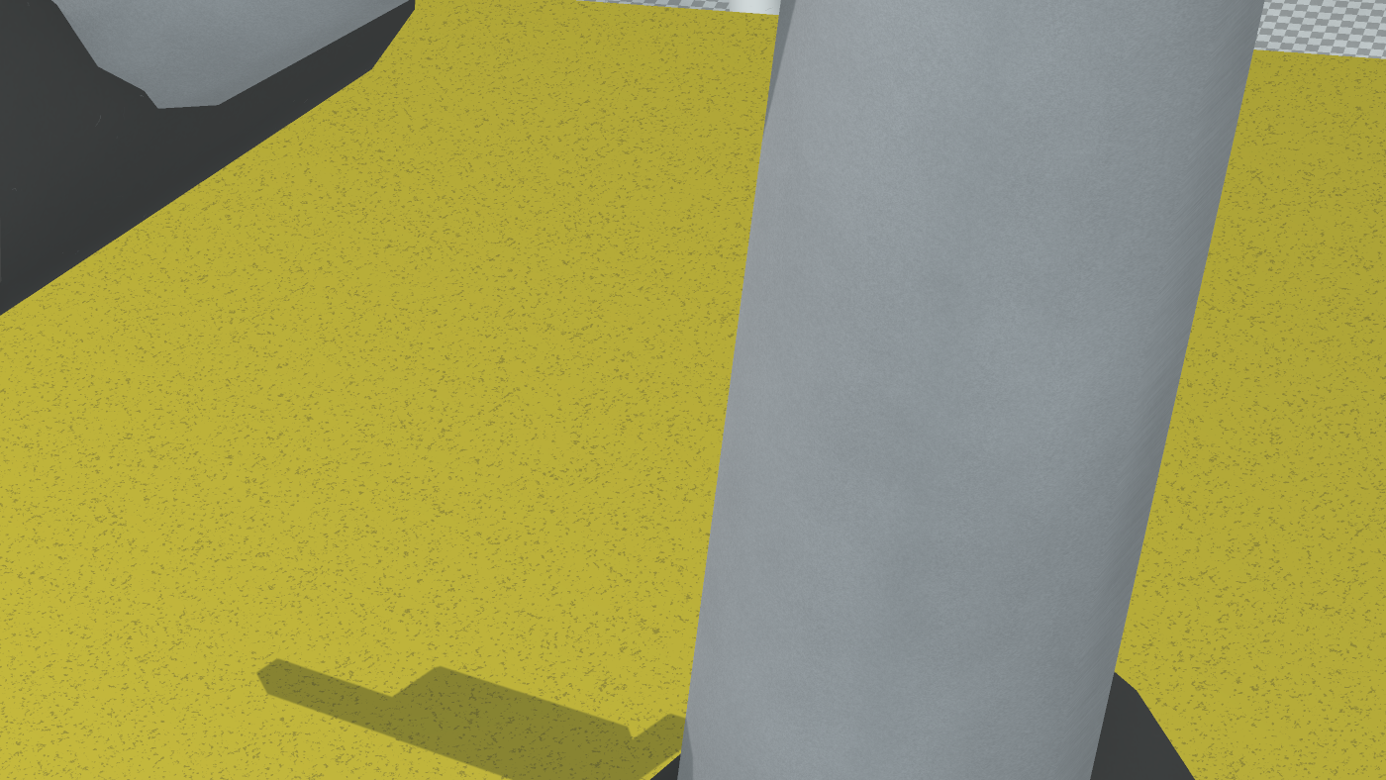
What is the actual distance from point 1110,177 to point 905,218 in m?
0.033

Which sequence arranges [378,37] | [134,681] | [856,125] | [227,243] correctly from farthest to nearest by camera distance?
[227,243] > [134,681] > [378,37] > [856,125]

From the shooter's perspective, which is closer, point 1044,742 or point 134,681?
point 1044,742

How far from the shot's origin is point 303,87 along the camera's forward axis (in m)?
0.832

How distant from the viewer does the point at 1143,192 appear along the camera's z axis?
70.8cm

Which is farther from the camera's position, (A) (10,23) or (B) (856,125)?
(A) (10,23)

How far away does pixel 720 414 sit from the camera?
1.301 metres

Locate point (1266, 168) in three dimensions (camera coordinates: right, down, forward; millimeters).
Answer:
(174, -67, 1381)

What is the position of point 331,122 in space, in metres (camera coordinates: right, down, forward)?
(-0.115, -0.085, 1.456)

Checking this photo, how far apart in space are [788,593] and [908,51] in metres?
0.123

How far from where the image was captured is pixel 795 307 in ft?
2.422

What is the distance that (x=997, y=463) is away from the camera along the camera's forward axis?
2.430 ft

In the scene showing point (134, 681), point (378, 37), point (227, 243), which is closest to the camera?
point (378, 37)

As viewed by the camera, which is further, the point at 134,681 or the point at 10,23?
the point at 134,681

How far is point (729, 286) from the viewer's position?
1.355 m

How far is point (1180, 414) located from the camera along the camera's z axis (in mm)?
1280

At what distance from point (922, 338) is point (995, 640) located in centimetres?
7.0

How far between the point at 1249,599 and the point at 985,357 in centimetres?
49.7

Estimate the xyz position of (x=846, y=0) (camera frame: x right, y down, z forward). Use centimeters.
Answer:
(2.3, -5.9, 69.4)

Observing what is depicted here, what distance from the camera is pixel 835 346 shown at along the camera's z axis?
2.411 ft

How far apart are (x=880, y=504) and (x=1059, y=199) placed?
0.238 feet

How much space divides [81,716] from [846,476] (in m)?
0.505

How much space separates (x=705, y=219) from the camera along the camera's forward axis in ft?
4.551
